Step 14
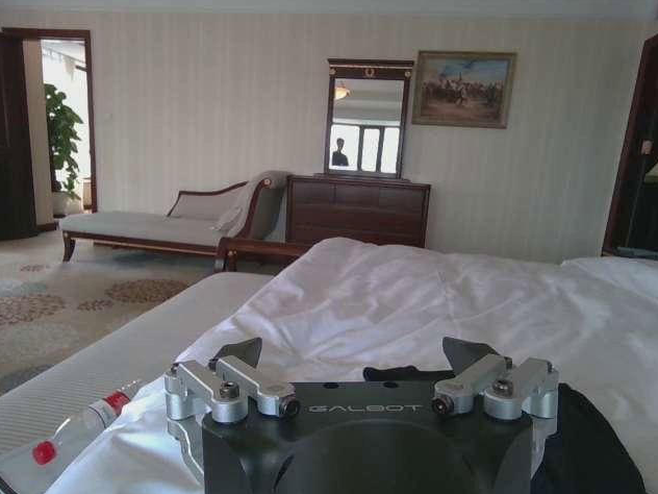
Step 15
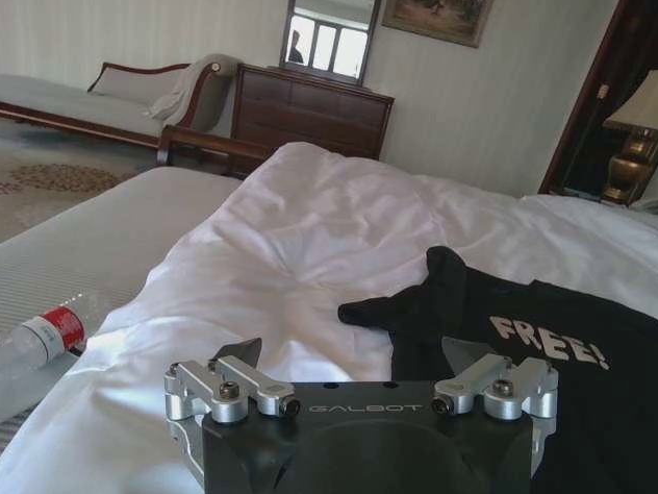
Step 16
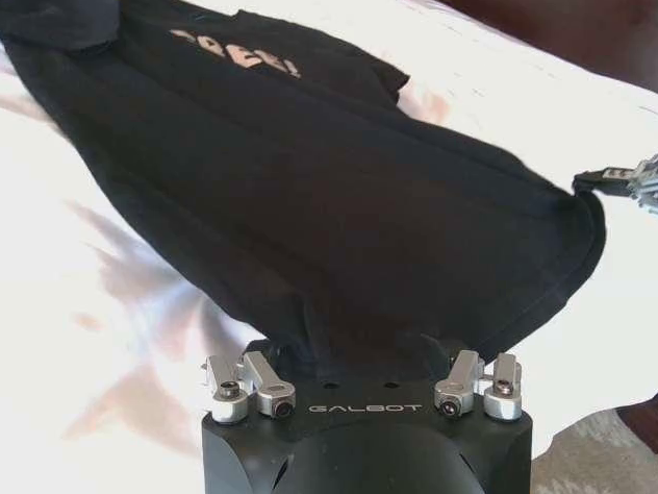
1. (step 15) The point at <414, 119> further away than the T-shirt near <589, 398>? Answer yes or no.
yes
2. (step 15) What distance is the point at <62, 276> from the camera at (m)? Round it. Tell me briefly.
The point at <62, 276> lies at roughly 0.8 metres from the camera.
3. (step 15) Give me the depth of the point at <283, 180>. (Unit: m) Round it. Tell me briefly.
The camera sees the point at <283, 180> at a depth of 1.1 metres.
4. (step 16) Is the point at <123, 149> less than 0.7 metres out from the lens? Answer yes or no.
yes
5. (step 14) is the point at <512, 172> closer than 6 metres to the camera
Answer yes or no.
yes
